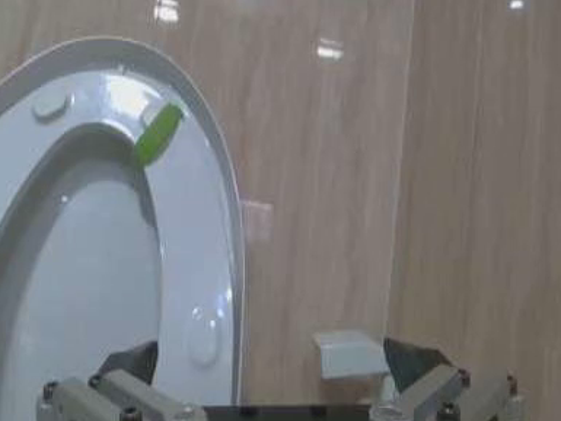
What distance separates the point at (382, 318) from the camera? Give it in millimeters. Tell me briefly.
Seen from the camera, the point at (382, 318) lies at a depth of 816 millimeters.
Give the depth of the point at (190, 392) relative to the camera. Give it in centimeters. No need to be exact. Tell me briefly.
The estimated depth of the point at (190, 392) from the camera is 44 centimeters.
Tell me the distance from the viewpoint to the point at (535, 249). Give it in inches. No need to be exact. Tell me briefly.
The point at (535, 249) lies at roughly 21 inches from the camera.
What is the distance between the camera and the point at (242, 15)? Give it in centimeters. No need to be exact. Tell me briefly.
The point at (242, 15) is at a depth of 86 centimeters.
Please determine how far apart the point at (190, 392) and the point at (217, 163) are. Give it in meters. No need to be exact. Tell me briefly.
A string stretched from the point at (190, 392) to the point at (217, 163) would measure 0.21 meters.
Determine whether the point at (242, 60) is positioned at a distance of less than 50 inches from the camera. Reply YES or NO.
YES
